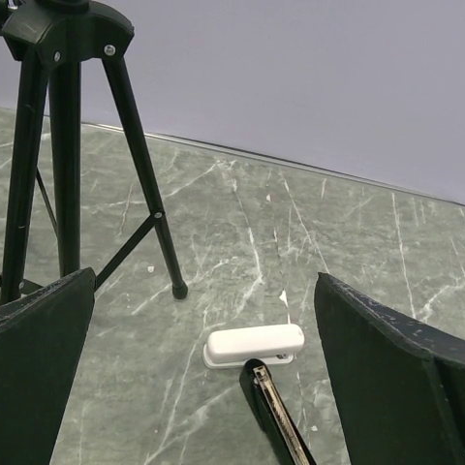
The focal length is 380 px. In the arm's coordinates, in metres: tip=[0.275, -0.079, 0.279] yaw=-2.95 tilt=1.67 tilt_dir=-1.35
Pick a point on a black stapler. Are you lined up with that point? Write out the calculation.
Black stapler: pixel (263, 399)
Going straight down, the gripper lands at: (126, 461)
Gap right in the image: about 0.121 m
Gap up in the image: about 0.057 m
Image right, in the arm's axes = (cos(yaw), sin(yaw)) = (cos(-2.95), sin(-2.95)) = (-0.982, -0.190)
Image up, in the arm's axes = (-sin(yaw), cos(yaw)) = (0.190, -0.982)
Move = gap right * image right + gap up * image up = 0.121 * (-0.982, -0.190) + 0.057 * (0.190, -0.982) = (-0.108, -0.079) m
Target = tip + move = (0.275, -0.079) + (-0.108, -0.079) = (0.167, -0.158) m
Length of the move = sqrt((-0.108)^2 + (-0.079)^2) = 0.134 m
Lined up (within 0.02 m)? 0.134 >= 0.02, so no
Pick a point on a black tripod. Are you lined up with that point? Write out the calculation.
Black tripod: pixel (50, 36)
Going straight down, the gripper lands at: (126, 461)
Gap right in the image: about -0.089 m
Gap up in the image: about 0.101 m
Image right, in the arm's axes = (cos(yaw), sin(yaw)) = (cos(-2.95), sin(-2.95)) = (-0.982, -0.190)
Image up, in the arm's axes = (-sin(yaw), cos(yaw)) = (0.190, -0.982)
Move = gap right * image right + gap up * image up = -0.089 * (-0.982, -0.190) + 0.101 * (0.190, -0.982) = (0.107, -0.082) m
Target = tip + move = (0.275, -0.079) + (0.107, -0.082) = (0.382, -0.161) m
Length of the move = sqrt(0.107^2 + (-0.082)^2) = 0.135 m
Lined up (within 0.02 m)? 0.135 >= 0.02, so no
